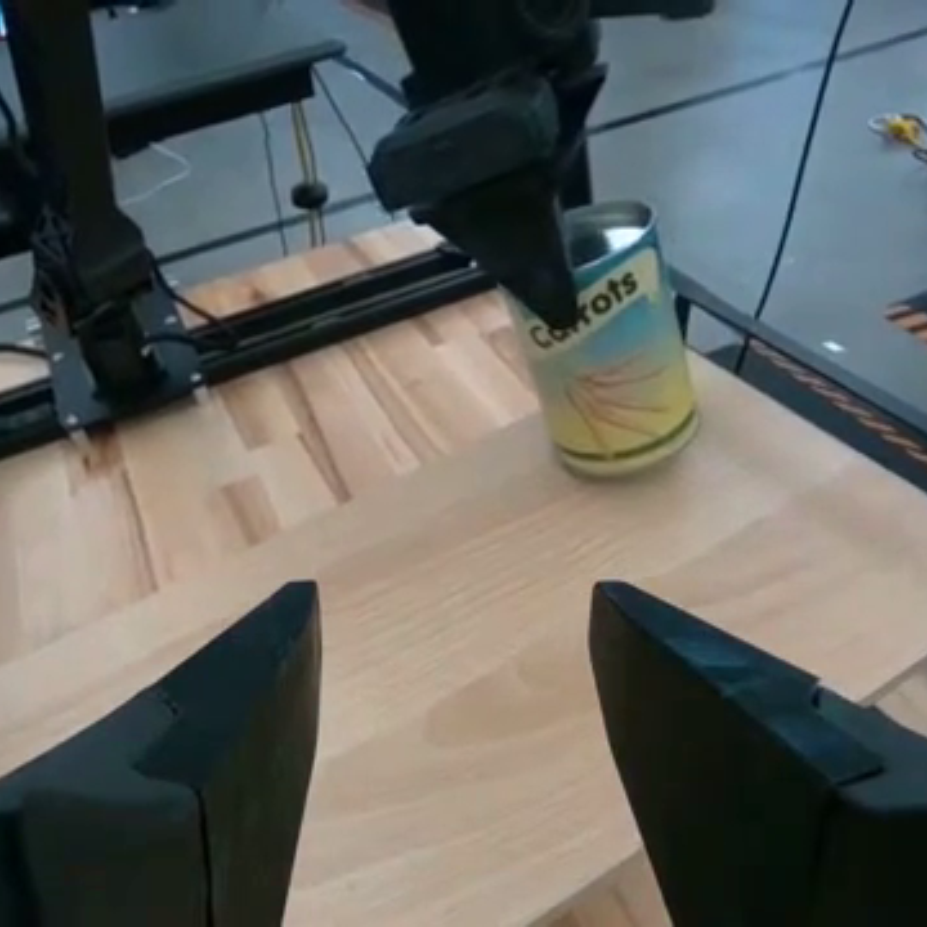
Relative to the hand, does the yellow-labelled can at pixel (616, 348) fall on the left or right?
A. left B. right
B.
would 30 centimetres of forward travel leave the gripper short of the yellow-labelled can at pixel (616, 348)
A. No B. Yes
A.
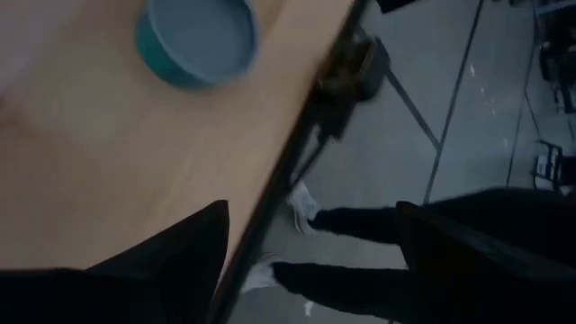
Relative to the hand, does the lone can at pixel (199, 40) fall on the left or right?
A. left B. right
A.
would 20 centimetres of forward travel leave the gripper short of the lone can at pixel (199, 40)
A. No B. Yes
A.
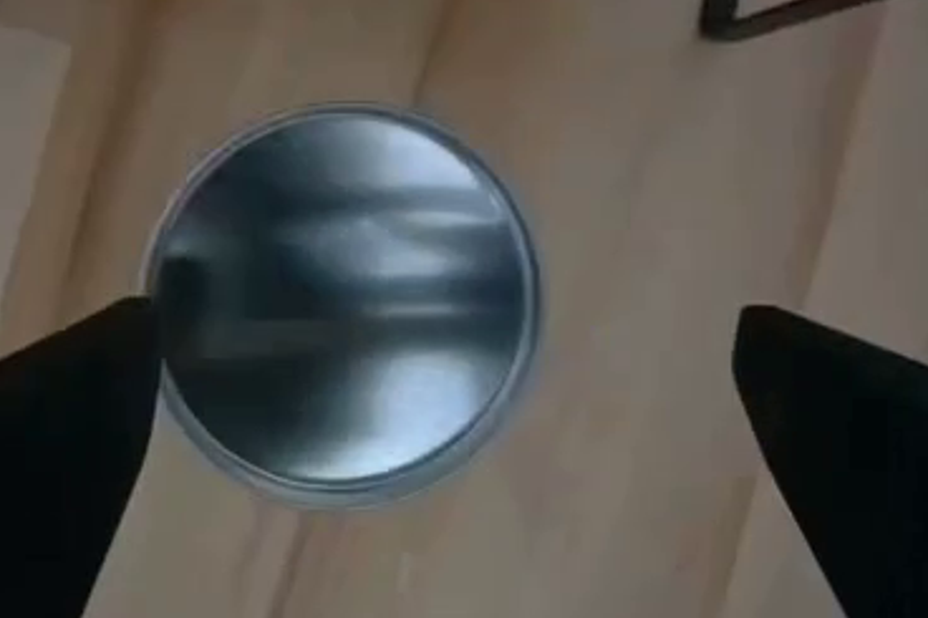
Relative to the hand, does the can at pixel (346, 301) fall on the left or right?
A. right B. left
B.
